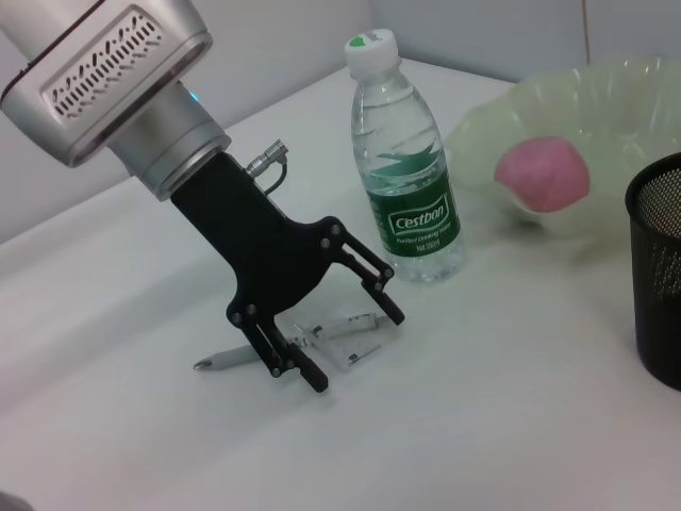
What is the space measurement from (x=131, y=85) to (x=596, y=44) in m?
0.444

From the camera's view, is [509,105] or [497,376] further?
[509,105]

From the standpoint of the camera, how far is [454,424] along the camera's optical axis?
37.2 centimetres

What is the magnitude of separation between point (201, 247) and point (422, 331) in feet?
0.886

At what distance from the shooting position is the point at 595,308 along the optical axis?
412mm

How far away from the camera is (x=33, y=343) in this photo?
1.872 feet

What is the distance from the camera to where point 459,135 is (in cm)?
53.3

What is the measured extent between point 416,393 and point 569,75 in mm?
329

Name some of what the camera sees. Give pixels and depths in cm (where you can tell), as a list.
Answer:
- bottle (404, 170): 42.1 cm
- clear ruler (346, 334)

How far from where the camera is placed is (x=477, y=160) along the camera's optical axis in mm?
524

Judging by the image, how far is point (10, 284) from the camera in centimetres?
67.2

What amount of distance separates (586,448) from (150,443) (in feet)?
0.895

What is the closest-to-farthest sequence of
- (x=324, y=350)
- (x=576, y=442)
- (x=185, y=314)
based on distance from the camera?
(x=576, y=442) → (x=324, y=350) → (x=185, y=314)

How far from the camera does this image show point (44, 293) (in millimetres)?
636

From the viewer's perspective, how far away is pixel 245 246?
0.372 meters

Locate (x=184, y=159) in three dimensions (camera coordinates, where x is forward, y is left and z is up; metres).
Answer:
(0.350, 0.088, 0.053)

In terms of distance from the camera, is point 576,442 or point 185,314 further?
point 185,314

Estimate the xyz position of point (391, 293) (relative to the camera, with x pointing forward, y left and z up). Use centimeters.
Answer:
(48.3, -3.3, -2.7)
